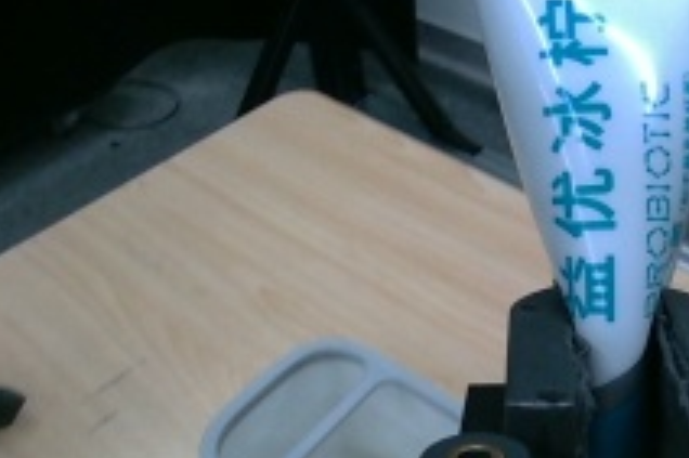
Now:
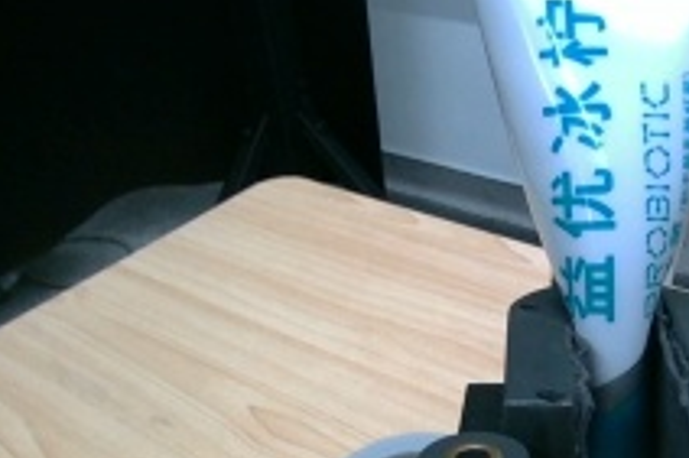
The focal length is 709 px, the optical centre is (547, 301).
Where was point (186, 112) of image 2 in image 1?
out of view
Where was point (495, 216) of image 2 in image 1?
hidden
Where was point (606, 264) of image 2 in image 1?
moved
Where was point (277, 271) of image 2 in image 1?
[290, 179]
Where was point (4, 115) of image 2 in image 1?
out of view
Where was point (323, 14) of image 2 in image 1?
out of view
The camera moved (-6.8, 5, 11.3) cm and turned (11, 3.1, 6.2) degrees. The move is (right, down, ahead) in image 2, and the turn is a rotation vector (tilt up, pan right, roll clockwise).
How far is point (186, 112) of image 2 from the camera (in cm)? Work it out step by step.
Match in image 1: out of view, so can't triangulate
Estimated depth ≈ 143.3 cm
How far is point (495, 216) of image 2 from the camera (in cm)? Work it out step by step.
Match in image 1: hidden, so can't triangulate
Estimated depth ≈ 155.1 cm
